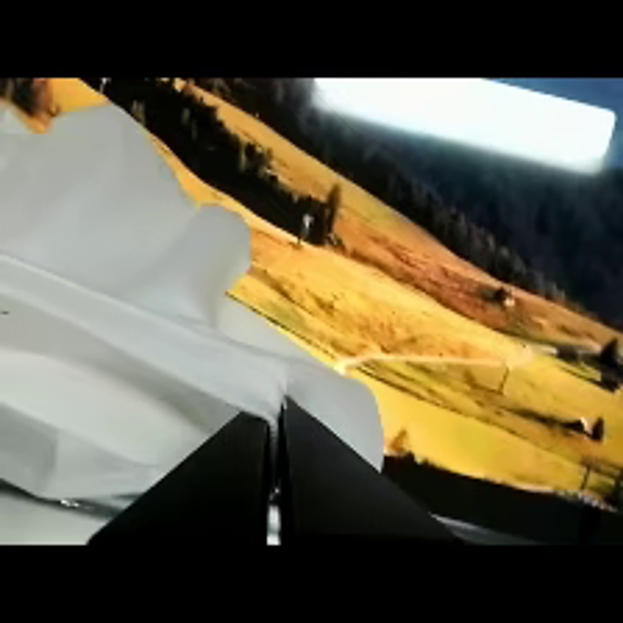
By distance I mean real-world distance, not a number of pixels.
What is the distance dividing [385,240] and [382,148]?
0.076m

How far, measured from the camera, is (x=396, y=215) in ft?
1.746

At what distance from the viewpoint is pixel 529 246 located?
1.721 ft

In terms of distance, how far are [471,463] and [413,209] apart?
8.50 inches

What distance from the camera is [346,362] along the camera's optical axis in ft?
1.754

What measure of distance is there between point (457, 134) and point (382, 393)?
22.3 cm

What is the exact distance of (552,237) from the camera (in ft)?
1.716

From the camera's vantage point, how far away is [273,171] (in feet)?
1.765

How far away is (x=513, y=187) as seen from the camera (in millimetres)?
525

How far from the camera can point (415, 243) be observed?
531 millimetres

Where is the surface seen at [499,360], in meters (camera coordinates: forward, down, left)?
(0.528, 0.013, -0.189)

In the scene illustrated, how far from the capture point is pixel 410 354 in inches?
20.95

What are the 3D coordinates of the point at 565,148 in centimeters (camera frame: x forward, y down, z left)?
(52.1, -16.0, -24.0)

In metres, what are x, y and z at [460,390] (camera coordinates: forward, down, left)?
(0.530, 0.038, -0.157)

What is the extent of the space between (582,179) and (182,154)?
33.1 cm

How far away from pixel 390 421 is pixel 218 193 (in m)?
0.241

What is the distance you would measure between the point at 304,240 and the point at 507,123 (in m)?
0.191

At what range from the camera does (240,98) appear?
1.770 ft
